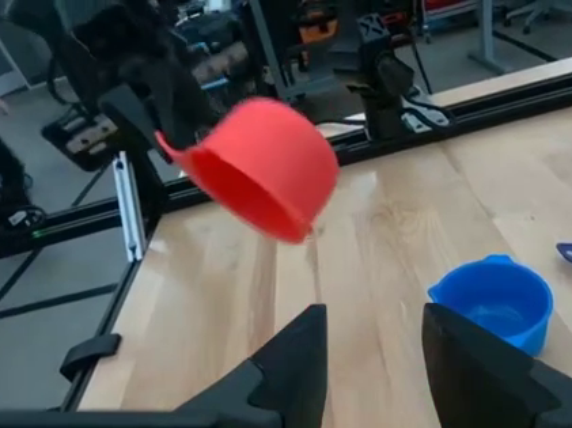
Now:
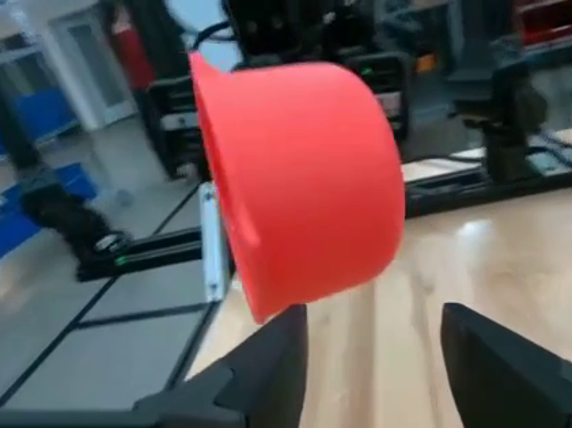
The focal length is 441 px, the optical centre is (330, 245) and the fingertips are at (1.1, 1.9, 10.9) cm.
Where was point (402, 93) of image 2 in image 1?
[293, 63]
